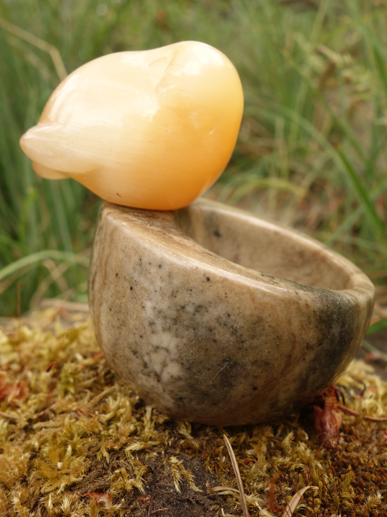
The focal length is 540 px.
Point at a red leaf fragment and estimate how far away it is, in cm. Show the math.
Position in the image: (327, 423)
Endpoints: (327, 396), (327, 448)
Size in pixels = 448 - 396 = 52 px
Physical size ~ 1.2 cm
Depth = focal length * physical size / size in pixels = 540 * 1.2 / 52 = 12.5 cm
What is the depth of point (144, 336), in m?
0.110
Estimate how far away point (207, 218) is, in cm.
15.3
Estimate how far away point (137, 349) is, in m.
0.112
